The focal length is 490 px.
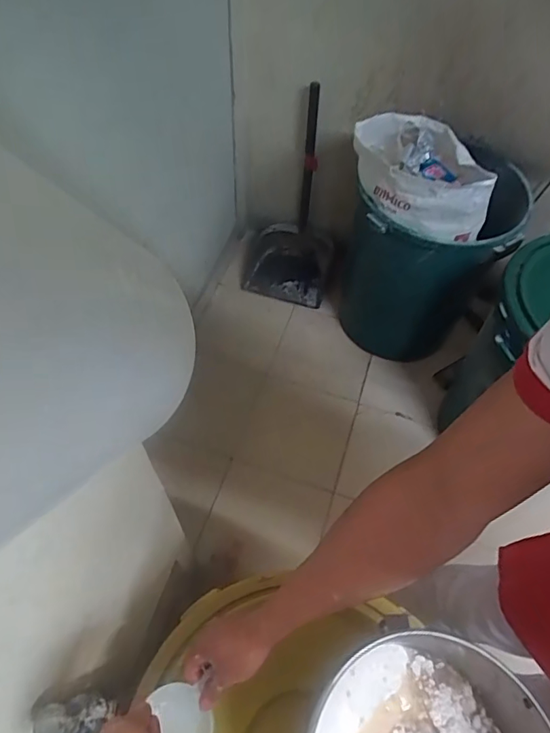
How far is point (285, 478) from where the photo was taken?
135.4cm

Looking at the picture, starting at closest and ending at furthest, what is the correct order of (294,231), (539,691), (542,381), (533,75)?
1. (542,381)
2. (539,691)
3. (533,75)
4. (294,231)

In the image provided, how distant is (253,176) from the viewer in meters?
1.53

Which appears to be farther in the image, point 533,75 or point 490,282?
point 490,282

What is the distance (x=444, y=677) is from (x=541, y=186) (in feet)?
4.09

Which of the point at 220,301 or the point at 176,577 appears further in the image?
the point at 220,301

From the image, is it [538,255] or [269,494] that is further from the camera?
[269,494]

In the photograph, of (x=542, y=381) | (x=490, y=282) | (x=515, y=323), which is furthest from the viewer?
(x=490, y=282)

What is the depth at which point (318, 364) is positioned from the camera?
4.965 feet

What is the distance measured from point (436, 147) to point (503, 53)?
0.25 meters

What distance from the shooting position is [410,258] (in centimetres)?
115.8

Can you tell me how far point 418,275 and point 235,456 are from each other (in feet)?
2.21

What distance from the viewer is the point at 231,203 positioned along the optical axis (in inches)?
61.16

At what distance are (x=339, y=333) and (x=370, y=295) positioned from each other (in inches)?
12.12

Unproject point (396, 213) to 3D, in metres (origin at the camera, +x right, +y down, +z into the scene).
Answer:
(0.275, -0.347, 1.112)

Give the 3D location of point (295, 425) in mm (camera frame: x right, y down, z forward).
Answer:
(58, 171, 1427)

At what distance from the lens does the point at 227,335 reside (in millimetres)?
1552

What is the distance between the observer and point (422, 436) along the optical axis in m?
1.42

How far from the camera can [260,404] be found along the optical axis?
1.44 meters

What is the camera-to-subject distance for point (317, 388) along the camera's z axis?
1.48 m

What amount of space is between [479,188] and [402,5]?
1.844 feet

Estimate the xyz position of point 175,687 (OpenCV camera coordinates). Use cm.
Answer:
(-11.4, 36.9, 56.5)

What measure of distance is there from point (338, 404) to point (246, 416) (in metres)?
0.28
